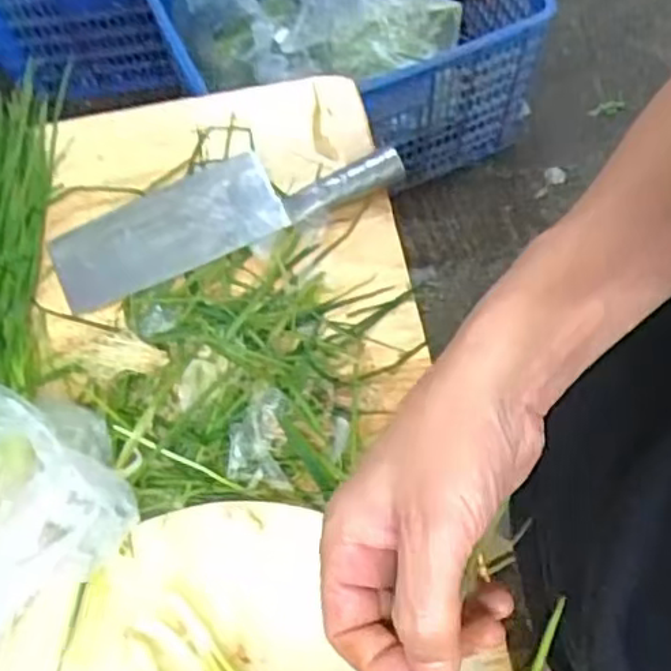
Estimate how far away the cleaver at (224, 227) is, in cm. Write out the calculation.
Edge pixels: (61, 290), (393, 148)
Actual size ≈ 32.3 cm
Size in the image = √((393 - 61)² + (290 - 148)²) = 361 px
Focal length ≈ 800 px
Distance = focal length · actual size / size in the image = 800 · 32.3 / 361 = 71.6 cm
